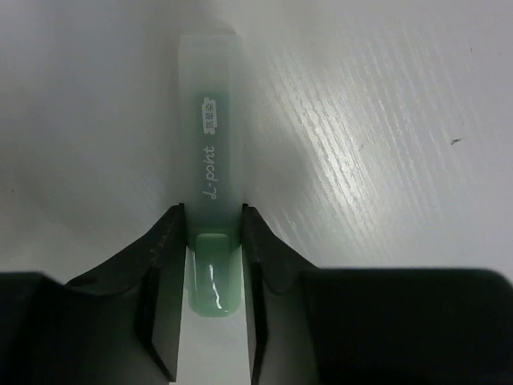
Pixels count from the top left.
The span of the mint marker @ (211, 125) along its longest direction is 4.4 inches.
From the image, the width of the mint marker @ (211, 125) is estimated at 0.9 inches.
